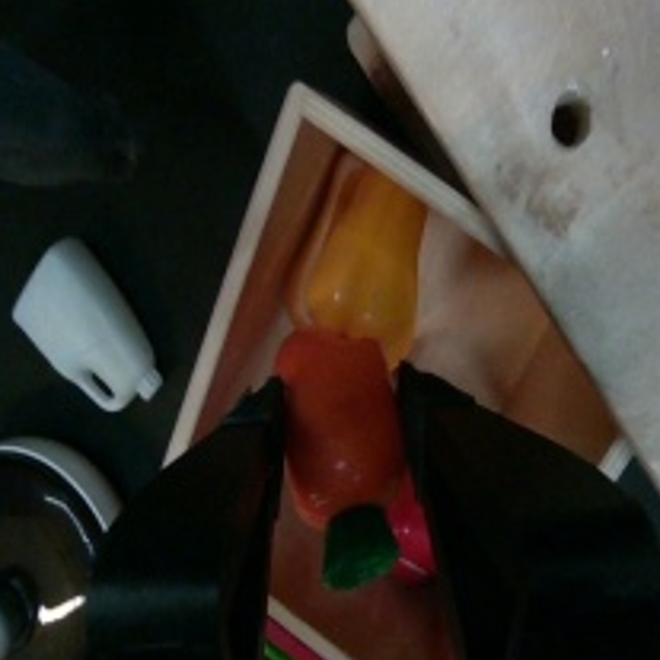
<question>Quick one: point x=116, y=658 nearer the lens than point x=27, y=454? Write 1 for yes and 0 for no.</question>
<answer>1</answer>
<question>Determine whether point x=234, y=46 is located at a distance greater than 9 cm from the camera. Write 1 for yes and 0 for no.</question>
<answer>1</answer>
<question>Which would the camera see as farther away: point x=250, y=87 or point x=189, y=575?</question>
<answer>Point x=250, y=87.</answer>
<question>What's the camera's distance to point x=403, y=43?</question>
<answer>It's about 11.0 cm away.</answer>
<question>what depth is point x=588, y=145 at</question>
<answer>10.9 cm, roughly.</answer>
